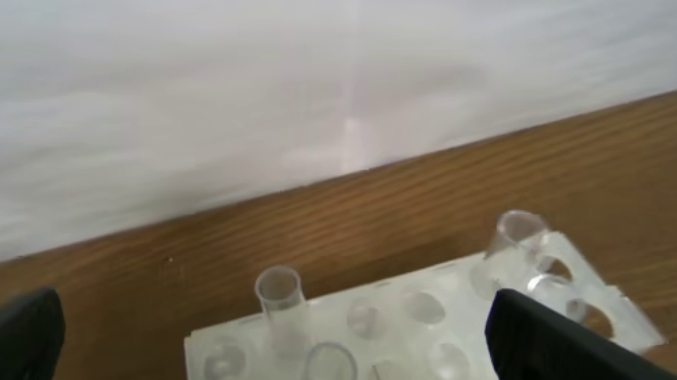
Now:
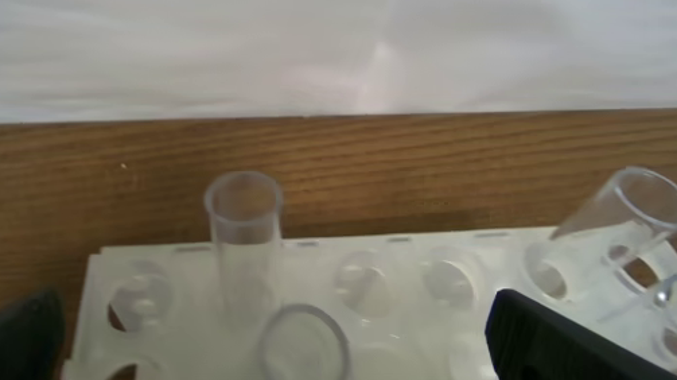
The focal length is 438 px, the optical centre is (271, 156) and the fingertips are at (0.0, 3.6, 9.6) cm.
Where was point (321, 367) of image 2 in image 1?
out of view
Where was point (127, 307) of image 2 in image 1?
[211, 370]
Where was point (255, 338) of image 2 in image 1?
[302, 370]
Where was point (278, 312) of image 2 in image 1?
[312, 349]
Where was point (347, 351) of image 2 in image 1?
[356, 367]
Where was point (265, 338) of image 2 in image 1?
[308, 368]
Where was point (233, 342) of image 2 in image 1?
[289, 375]
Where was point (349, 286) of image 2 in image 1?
[360, 321]
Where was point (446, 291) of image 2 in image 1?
[421, 312]
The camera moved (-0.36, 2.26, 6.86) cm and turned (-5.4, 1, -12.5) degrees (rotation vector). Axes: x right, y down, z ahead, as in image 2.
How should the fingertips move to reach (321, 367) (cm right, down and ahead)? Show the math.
Same point in image 1: out of view, so can't triangulate
Depth by eye ≈ 11.5 cm
Right of the camera = (x − centre x) × depth ÷ focal length = (321 − 271) × 11.5 ÷ 438 = 1.3 cm
Down from the camera = (y − centre y) × depth ÷ focal length = (367 − 156) × 11.5 ÷ 438 = 5.5 cm
From the fingertips = (right, down, depth) − fingertips = (1.3, 5.5, 11.5) − (0.0, 3.6, 9.6) = (1.3, 1.9, 1.9) cm
If I closed now, would that point be between the fingertips? no
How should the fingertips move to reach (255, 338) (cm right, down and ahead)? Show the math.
Same point in image 1: (302, 370)
Lens distortion: small, but the point shifts too little to triangulate reliably
Depth by eye ≈ 11.9 cm
Right of the camera = (x − centre x) × depth ÷ focal length = (255 − 271) × 11.9 ÷ 438 = -0.4 cm
Down from the camera = (y − centre y) × depth ÷ focal length = (338 − 156) × 11.9 ÷ 438 = 4.9 cm
From the fingertips = (right, down, depth) − fingertips = (-0.4, 4.9, 11.9) − (0.0, 3.6, 9.6) = (-0.4, 1.3, 2.3) cm
If I closed now, would that point be between the fingertips? no
